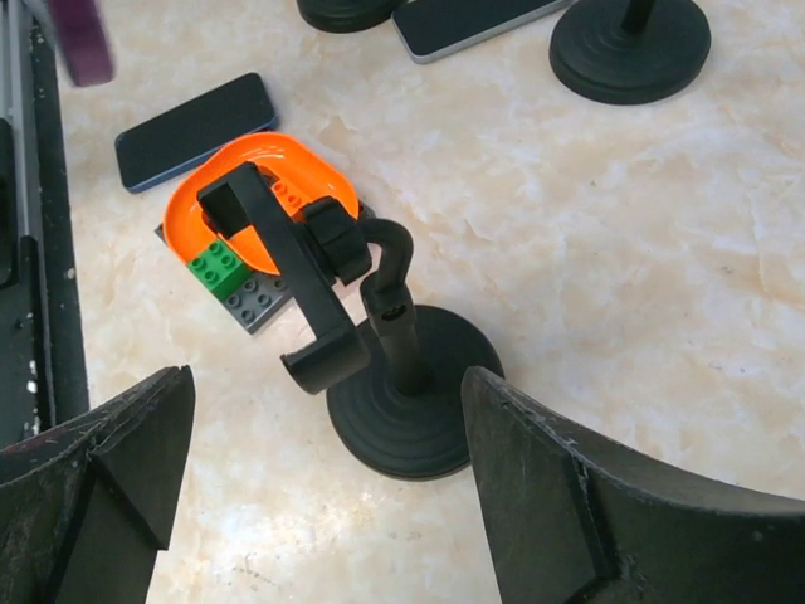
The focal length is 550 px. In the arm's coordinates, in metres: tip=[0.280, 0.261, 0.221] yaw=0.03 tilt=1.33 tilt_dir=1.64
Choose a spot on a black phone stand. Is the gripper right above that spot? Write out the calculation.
Black phone stand: at (629, 44)
Spot straight below the gripper: (325, 383)
Gap right in the picture ~ 0.196 m
Gap up in the picture ~ 0.306 m
Picture right, in the arm's axes = (cos(yaw), sin(yaw)) = (cos(0.03), sin(0.03)) = (1.000, 0.030)
Picture up, in the arm's axes = (-sin(yaw), cos(yaw)) = (-0.030, 1.000)
Move = gap right * picture right + gap up * picture up = 0.196 * (1.000, 0.030) + 0.306 * (-0.030, 1.000) = (0.187, 0.312) m
New position = tip + move = (0.280, 0.261) + (0.187, 0.312) = (0.467, 0.573) m
Distance to move = sqrt(0.187**2 + 0.312**2) = 0.364 m
Lined up (within 0.02 m)? 0.364 >= 0.02, so no
